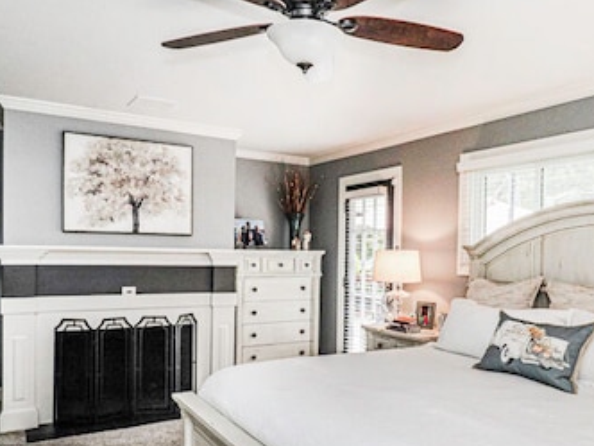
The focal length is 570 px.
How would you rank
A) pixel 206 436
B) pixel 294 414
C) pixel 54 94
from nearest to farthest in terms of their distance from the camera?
pixel 294 414 → pixel 206 436 → pixel 54 94

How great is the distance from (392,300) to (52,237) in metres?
2.73

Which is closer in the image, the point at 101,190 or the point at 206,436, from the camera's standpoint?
the point at 206,436

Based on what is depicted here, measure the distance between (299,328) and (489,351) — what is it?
2855mm

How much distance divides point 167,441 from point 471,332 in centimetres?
220

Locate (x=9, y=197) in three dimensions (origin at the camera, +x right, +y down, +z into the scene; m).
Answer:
(-2.10, -0.17, 4.31)

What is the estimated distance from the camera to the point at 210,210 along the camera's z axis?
5.14 m

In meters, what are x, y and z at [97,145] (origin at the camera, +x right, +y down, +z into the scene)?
(-1.56, -0.59, 4.64)

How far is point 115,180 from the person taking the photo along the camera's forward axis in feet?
15.5

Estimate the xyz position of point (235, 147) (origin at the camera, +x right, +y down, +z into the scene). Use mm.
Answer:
(-552, -664, 5288)

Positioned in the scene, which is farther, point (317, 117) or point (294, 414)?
point (317, 117)

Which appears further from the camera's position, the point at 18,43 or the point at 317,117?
the point at 317,117

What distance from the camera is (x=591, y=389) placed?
8.05 ft

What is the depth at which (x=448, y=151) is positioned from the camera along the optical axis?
4.58m

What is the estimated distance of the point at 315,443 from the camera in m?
1.90

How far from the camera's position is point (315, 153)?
239 inches

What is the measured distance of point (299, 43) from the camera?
210 centimetres

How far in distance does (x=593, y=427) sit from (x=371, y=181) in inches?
145

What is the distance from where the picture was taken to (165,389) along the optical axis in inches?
184

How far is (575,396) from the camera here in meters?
2.32

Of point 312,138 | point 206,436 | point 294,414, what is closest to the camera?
point 294,414

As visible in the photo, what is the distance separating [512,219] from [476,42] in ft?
4.93

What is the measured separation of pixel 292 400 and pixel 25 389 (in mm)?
2840
